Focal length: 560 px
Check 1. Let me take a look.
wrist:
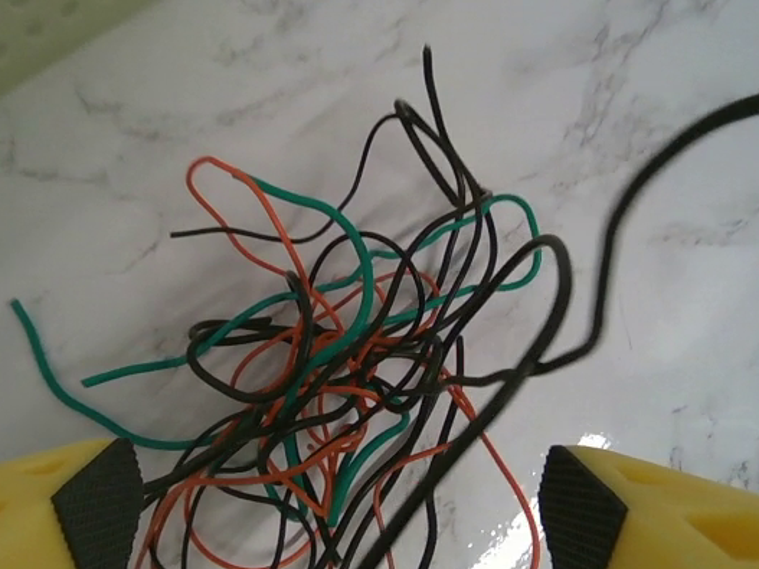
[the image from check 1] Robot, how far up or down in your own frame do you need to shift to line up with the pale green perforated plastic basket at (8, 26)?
Up by 6.1 centimeters.

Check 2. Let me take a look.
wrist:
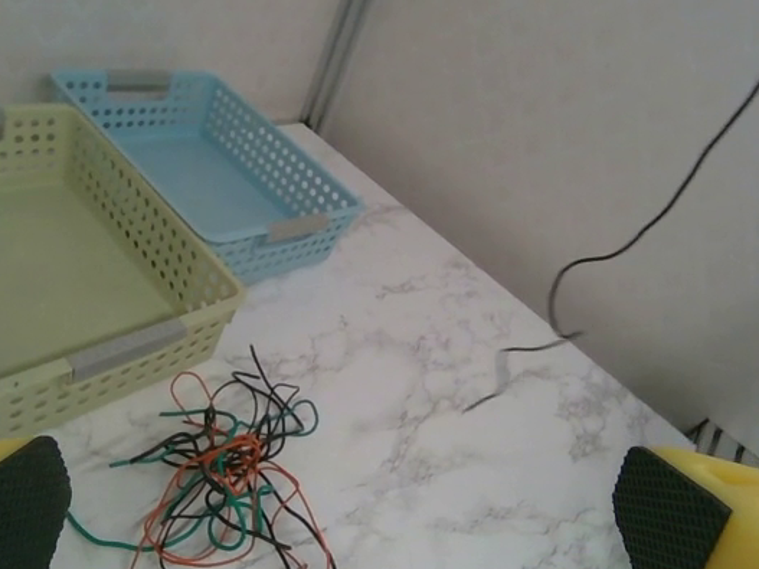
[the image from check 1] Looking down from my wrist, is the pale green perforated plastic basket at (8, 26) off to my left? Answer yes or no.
Yes.

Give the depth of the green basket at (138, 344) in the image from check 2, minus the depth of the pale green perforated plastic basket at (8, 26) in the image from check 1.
17.7 centimeters.

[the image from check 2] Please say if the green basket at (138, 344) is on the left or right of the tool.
Left.

